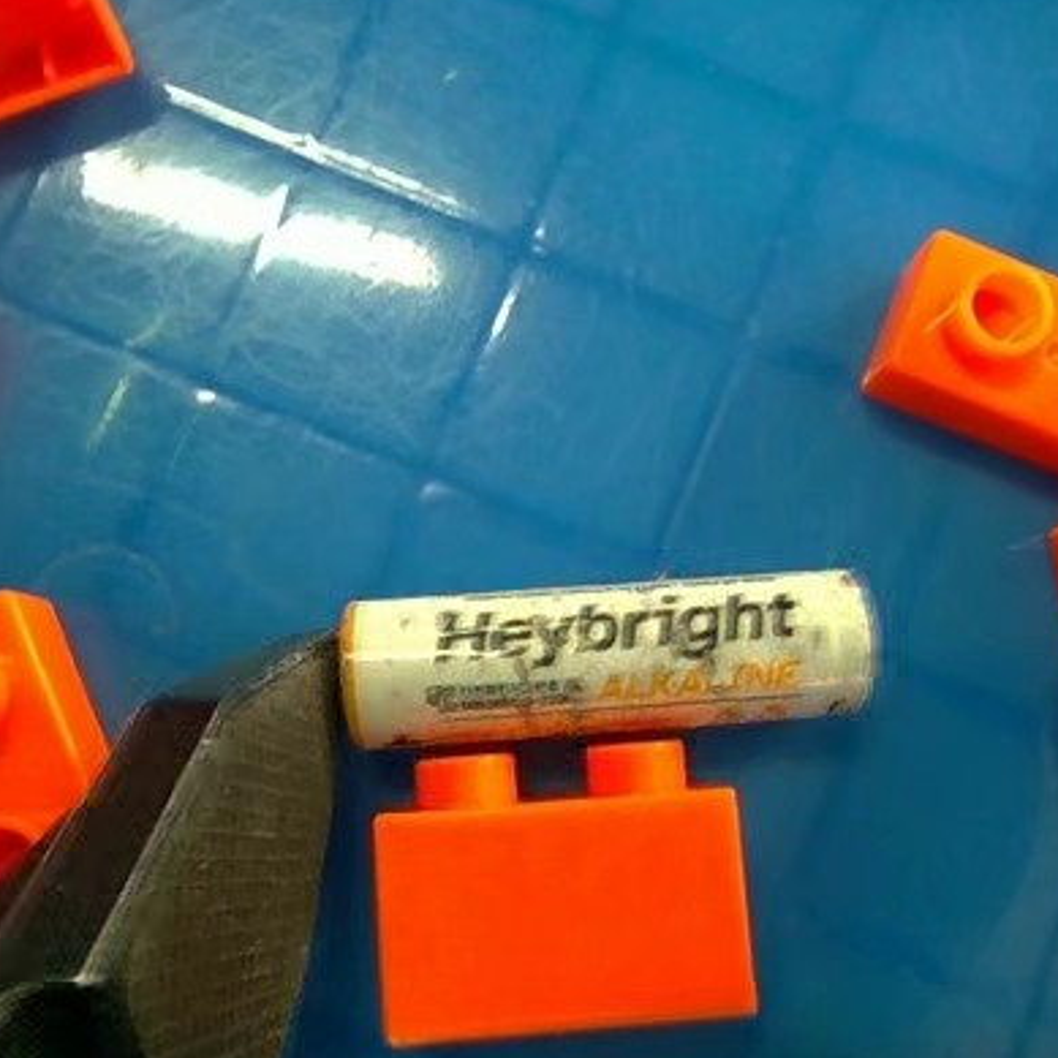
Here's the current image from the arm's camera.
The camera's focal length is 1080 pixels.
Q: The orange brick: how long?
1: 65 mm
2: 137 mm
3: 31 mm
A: 3: 31 mm
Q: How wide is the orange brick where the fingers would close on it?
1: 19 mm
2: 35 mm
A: 1: 19 mm
